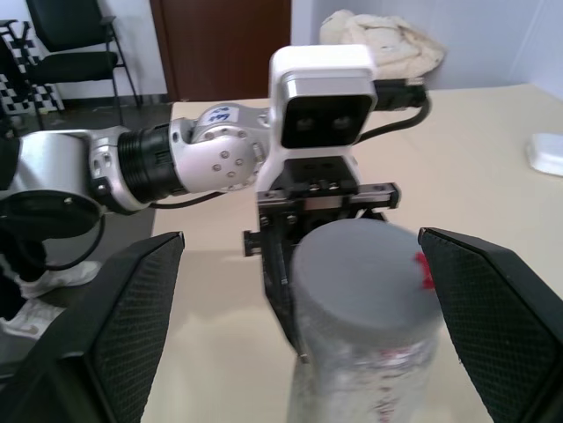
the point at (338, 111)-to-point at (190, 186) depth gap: 3.9 inches
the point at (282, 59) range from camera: 5.9 inches
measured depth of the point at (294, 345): 4.9 inches
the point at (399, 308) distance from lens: 3.8 inches
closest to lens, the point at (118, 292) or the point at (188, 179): the point at (118, 292)
